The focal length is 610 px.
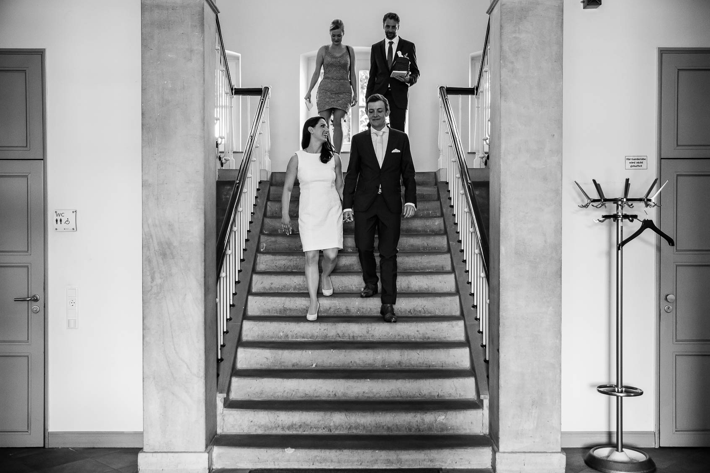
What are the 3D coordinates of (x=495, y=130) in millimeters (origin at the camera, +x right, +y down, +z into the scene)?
(922, -696, 3955)

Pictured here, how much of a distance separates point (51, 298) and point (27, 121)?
138 centimetres

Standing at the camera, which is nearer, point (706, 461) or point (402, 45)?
point (706, 461)

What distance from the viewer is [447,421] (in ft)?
13.7

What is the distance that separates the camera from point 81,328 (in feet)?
15.2

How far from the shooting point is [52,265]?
15.3ft

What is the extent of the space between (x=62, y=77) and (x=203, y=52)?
153 centimetres

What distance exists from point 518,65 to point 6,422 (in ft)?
14.9

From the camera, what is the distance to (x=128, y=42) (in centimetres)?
464

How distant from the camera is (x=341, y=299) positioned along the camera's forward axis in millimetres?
5053

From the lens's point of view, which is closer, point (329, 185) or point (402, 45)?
point (329, 185)

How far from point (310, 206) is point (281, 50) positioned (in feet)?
15.0

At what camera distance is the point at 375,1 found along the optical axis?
8486mm

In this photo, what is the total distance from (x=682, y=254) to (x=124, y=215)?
14.1 feet

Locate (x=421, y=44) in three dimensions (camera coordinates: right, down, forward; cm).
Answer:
(94, -271, 855)

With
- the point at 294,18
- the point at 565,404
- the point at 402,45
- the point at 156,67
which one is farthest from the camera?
the point at 294,18

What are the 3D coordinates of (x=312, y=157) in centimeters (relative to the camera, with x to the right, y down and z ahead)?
(-33, -62, 475)

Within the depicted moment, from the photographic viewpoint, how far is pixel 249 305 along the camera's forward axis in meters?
5.04

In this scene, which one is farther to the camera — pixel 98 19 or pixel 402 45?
pixel 402 45

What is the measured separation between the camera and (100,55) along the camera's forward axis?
4.65m

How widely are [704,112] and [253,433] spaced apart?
4.16 meters

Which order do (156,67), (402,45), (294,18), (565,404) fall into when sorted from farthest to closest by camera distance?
1. (294,18)
2. (402,45)
3. (565,404)
4. (156,67)

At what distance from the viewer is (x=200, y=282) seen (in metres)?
3.89
